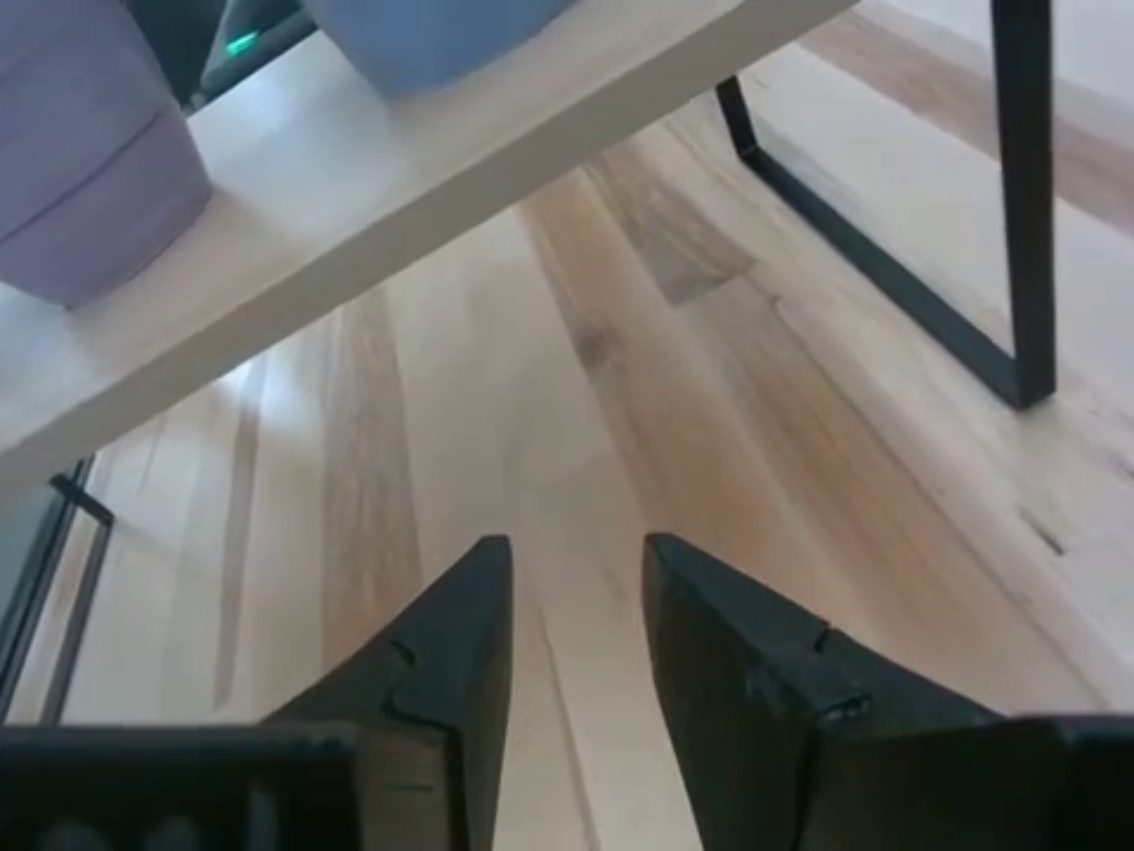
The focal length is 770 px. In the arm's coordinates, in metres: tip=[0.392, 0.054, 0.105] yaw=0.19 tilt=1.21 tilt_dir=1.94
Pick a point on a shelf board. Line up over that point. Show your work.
Shelf board: at (336, 261)
Spot straight below the gripper: (763, 831)
Error right in the image ≈ -0.039 m
Error up in the image ≈ 0.076 m
Image right, in the arm's axes = (cos(yaw), sin(yaw)) = (cos(0.19), sin(0.19)) = (0.982, 0.189)
Image up, in the arm's axes = (-sin(yaw), cos(yaw)) = (-0.189, 0.982)
Move = error right × image right + error up × image up = -0.039 × (0.982, 0.189) + 0.076 × (-0.189, 0.982) = (-0.053, 0.067) m
Goal = tip + move = (0.392, 0.054) + (-0.053, 0.067) = (0.339, 0.121) m
Distance to move = √((-0.053)² + 0.067²) = 0.085 m
Lined up before the move (within 0.02 m)? 0.085 ≥ 0.02, so no
